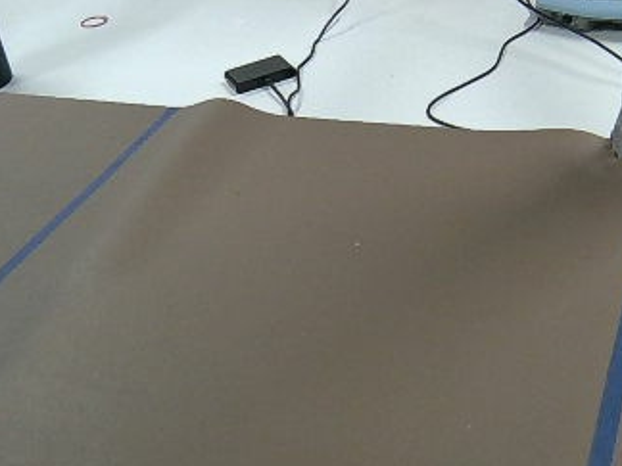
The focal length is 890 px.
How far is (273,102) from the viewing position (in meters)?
0.996

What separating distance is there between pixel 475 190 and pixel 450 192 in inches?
0.65

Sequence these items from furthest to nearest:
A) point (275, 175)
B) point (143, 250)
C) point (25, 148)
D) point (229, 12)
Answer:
point (229, 12) → point (25, 148) → point (275, 175) → point (143, 250)

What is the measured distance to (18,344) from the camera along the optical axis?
0.536 m

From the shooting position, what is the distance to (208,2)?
1.288 meters

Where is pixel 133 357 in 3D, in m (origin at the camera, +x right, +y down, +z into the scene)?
(-0.104, 0.073, 0.513)

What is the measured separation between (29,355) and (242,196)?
0.195 m

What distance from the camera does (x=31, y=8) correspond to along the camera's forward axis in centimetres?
137.1

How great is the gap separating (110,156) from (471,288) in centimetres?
33.8

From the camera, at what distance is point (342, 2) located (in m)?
1.214

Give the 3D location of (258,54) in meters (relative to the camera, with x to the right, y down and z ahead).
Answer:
(-0.066, -0.221, 1.111)

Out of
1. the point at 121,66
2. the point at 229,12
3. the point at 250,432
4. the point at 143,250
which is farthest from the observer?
the point at 229,12

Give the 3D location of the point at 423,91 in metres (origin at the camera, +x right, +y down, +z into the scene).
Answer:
(0.120, -0.152, 0.972)

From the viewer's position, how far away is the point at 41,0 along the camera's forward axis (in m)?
1.391

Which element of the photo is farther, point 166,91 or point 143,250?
point 166,91

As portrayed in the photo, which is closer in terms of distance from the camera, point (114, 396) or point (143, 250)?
point (114, 396)

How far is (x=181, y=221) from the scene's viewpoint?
0.626 metres

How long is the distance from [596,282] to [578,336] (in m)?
0.047

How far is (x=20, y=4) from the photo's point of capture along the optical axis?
139.7 cm

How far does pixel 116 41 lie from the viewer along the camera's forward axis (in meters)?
1.212

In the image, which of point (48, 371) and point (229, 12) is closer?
point (48, 371)

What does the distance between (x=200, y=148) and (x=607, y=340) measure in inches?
14.16

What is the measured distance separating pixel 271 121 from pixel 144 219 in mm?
151
